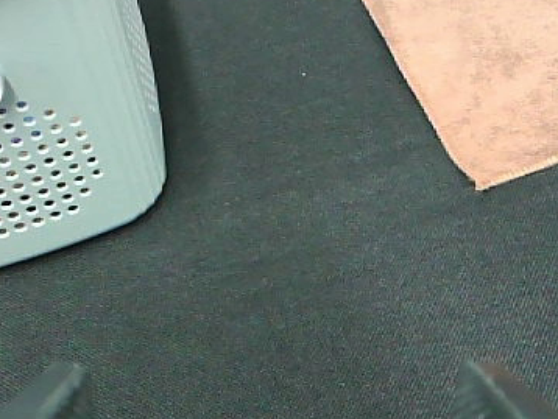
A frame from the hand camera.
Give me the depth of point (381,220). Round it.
I'd say 45 cm.
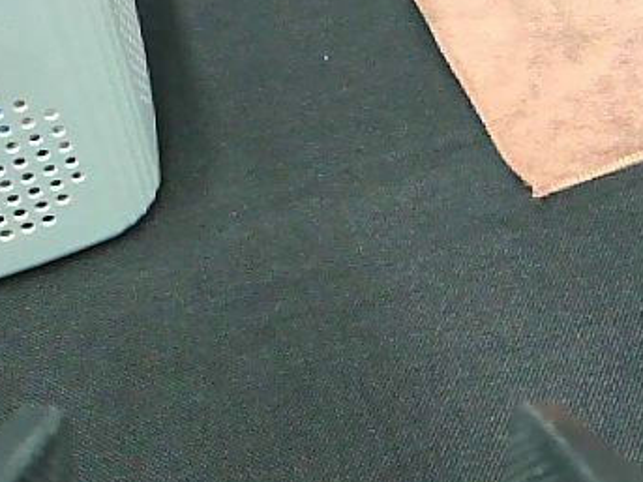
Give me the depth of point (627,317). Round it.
I'd say 42 cm.
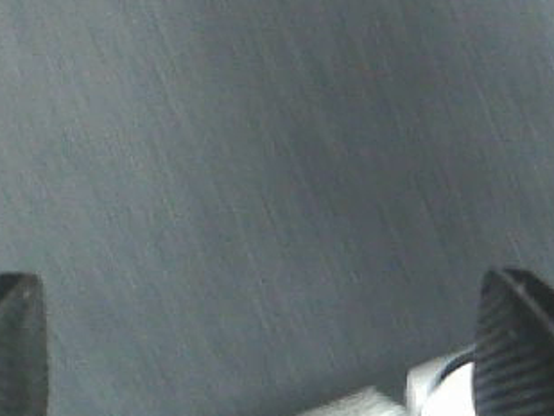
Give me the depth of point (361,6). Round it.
I'd say 34 cm.
